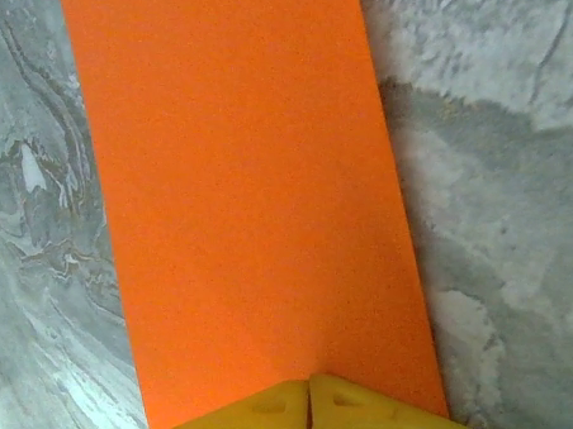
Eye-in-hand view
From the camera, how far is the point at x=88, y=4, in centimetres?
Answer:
12.2 centimetres
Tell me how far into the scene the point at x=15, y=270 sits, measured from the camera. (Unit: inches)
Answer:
9.0 inches
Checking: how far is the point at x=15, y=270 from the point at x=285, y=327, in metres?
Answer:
0.183 metres
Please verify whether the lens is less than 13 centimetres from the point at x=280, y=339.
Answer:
Yes
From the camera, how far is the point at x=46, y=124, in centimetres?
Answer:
16.3 centimetres
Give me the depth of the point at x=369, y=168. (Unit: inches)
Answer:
2.9 inches
